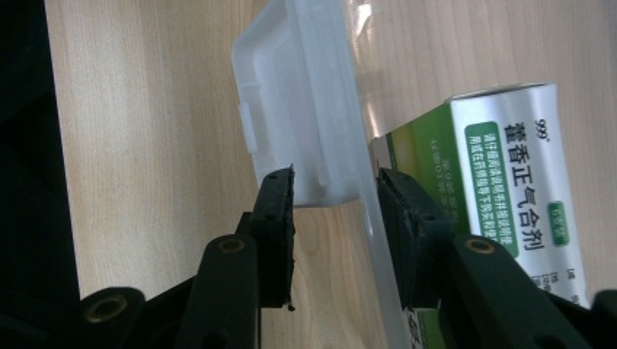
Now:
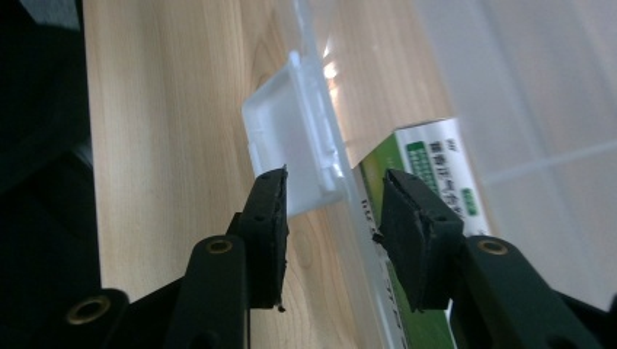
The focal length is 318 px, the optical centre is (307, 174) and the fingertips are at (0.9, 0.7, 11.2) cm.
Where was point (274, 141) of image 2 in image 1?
[274, 99]
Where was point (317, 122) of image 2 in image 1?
[324, 86]
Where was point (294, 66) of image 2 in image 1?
out of view
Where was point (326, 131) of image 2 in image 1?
[337, 100]
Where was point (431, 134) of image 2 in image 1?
[510, 109]
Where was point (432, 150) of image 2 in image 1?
[510, 134]
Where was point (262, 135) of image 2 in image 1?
[259, 91]
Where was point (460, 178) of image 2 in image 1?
[548, 181]
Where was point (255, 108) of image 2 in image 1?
[249, 52]
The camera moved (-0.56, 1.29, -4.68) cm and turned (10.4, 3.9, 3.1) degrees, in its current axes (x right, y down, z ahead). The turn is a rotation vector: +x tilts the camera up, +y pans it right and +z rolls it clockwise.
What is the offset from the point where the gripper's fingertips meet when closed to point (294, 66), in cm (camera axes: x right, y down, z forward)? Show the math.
Match in image 1: out of view, so can't triangulate
Estimated depth: about 14.2 cm
Right of the camera = (x - centre x) * depth / focal length = (294 - 307) * 14.2 / 318 = -0.6 cm
Down from the camera = (y - centre y) * depth / focal length = (66 - 174) * 14.2 / 318 = -4.8 cm
Offset = (right, down, depth) - fingertips = (-0.6, -4.8, 14.2) - (0.9, 0.7, 11.2) = (-1.5, -5.5, 3.0) cm
Between the fingers? no
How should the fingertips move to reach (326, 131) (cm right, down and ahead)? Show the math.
Match in image 1: (337, 100)
Lens distortion: small
With the camera's turn undone = (337, 100) rotated by (-10.4, -3.9, -3.1) degrees = (312, 158)
Disparity in y = 158 - 131 = 27 px
Pixels from centre = 158 - 174 = -16 px
Depth = (focal length * move down - pixels from centre * move ahead) / disparity = (318 * 1.29 - (-16) * (-4.68)) / 27 = (410.22 - 74.88) / 27 = 335.34 / 27 = 12.4 cm
Right of the camera = (x - centre x) * depth / focal length = (326 - 307) * 12.4 / 318 = 0.7 cm
Down from the camera = (y - centre y) * depth / focal length = (131 - 174) * 12.4 / 318 = -1.7 cm
Offset = (right, down, depth) - fingertips = (0.7, -1.7, 12.4) - (0.9, 0.7, 11.2) = (-0.2, -2.4, 1.2) cm
Between the fingers? no
